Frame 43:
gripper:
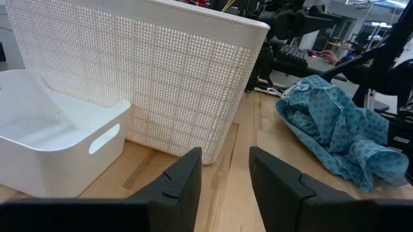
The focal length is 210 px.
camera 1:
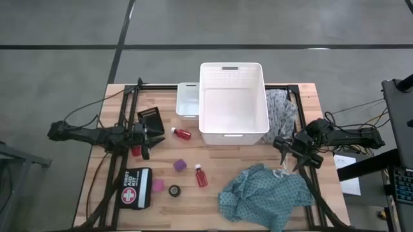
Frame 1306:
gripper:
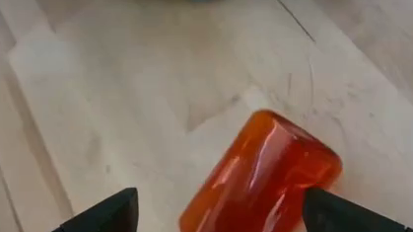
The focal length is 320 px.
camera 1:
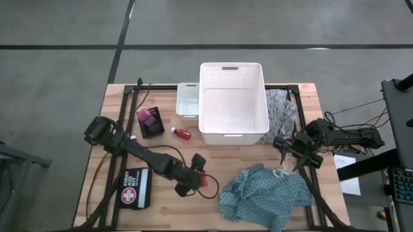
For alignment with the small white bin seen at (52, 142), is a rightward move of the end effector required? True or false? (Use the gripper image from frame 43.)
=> False
